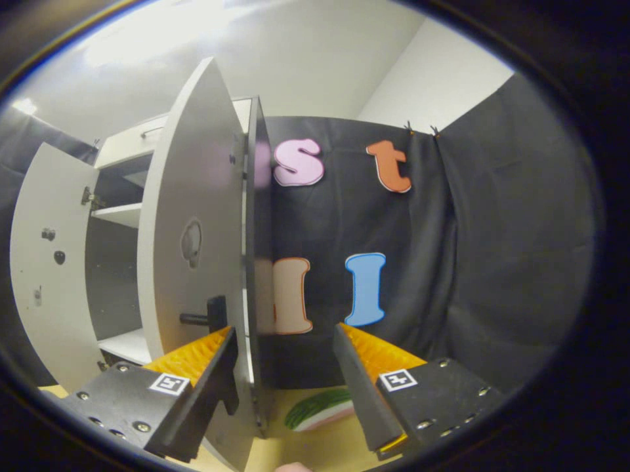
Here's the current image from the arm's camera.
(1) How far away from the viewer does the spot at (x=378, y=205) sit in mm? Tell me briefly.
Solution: About 766 millimetres.
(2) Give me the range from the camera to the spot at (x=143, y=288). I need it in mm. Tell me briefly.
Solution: Its depth is about 96 millimetres.
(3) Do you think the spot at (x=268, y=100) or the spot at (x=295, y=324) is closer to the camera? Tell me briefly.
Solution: That would be the spot at (x=295, y=324).
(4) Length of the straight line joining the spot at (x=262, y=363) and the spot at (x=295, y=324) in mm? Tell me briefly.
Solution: It's about 331 millimetres.
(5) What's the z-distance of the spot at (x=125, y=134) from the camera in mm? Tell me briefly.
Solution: 355 millimetres from the camera.
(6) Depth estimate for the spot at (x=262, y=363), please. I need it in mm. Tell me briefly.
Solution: About 343 millimetres from the camera.
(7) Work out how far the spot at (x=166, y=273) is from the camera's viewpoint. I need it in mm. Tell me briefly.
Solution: Maybe 114 millimetres.
